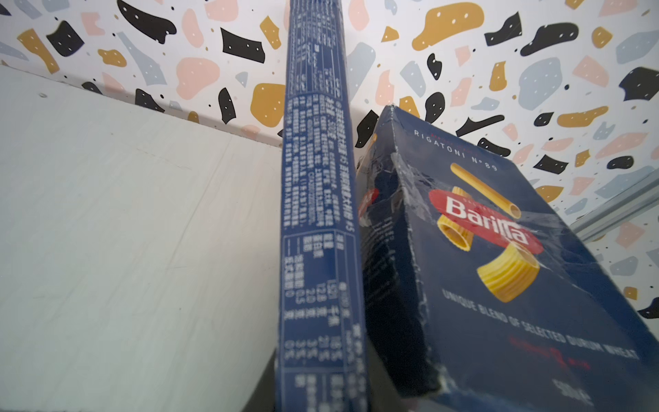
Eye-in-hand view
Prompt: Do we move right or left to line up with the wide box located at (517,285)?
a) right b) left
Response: a

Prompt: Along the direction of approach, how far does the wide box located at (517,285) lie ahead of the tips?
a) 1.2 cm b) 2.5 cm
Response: b

